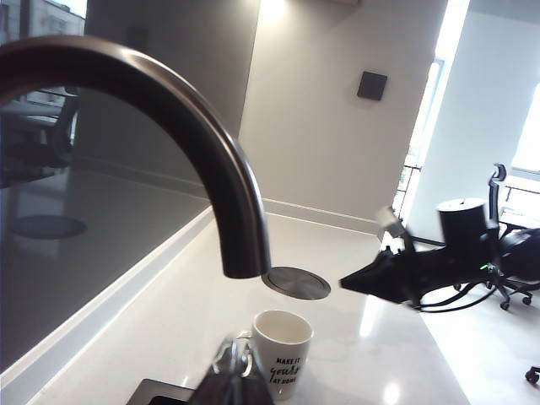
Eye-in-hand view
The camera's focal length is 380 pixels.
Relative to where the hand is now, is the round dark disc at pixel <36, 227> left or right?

The answer is left.

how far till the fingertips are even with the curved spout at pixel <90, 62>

Close to 103 mm.

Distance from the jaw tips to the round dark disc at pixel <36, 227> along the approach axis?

Looks like 297 mm.

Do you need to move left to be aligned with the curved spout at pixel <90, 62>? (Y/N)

Y

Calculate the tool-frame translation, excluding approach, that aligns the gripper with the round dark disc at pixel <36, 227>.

Go 263 mm to the left and 153 mm down.

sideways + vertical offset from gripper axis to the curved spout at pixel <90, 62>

Aligning the claw with the curved spout at pixel <90, 62> in the end effector's frame takes 69 mm to the left and 53 mm up.

